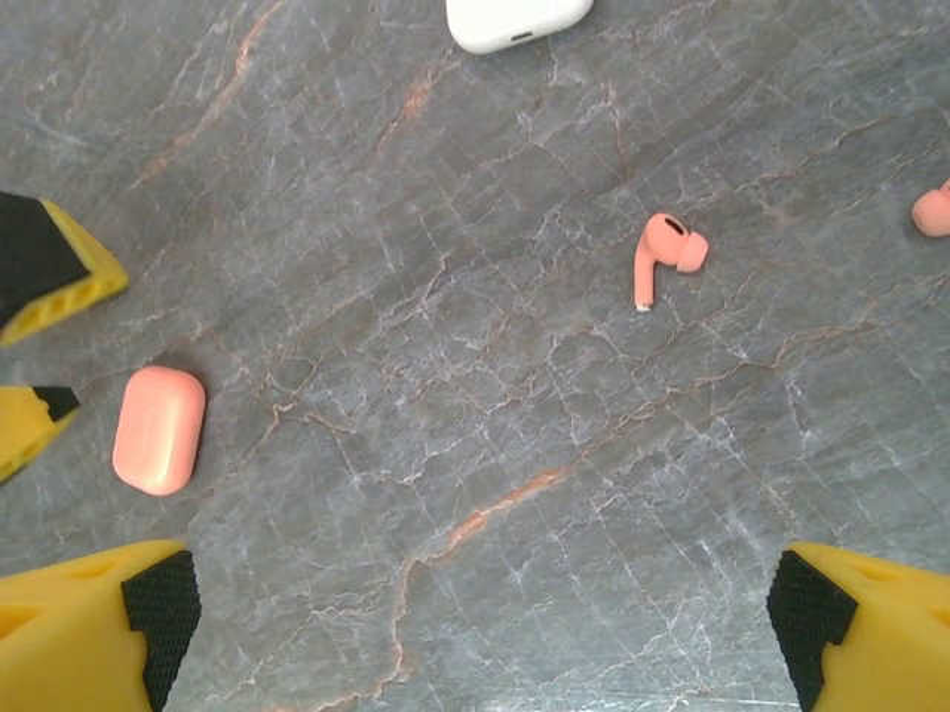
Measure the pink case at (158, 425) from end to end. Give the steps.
Physical size: about 5.9 cm
Endpoints: (146, 491), (170, 370)
Size in the image = sqrt((170 - 146)^2 + (491 - 370)^2) = 123 px
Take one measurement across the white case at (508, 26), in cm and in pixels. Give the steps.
Physical size: about 4.7 cm
Endpoints: (449, 26), (567, 26)
Size in the image = 567 - 449 = 118 px
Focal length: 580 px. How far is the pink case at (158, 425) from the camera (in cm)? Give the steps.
Distance from the camera = focal length * physical size / size in the image = 580 * 5.9 / 123 = 27.8 cm
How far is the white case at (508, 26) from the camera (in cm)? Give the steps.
Distance from the camera = focal length * physical size / size in the image = 580 * 4.7 / 118 = 23.1 cm
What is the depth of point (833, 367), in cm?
17.8
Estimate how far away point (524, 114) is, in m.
0.228
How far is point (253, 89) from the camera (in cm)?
29.1
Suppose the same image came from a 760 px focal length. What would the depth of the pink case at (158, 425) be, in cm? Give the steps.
Distance from the camera = focal length * physical size / size in the image = 760 * 5.9 / 123 = 36.5 cm
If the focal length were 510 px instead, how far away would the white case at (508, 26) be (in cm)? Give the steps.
Distance from the camera = focal length * physical size / size in the image = 510 * 4.7 / 118 = 20.3 cm
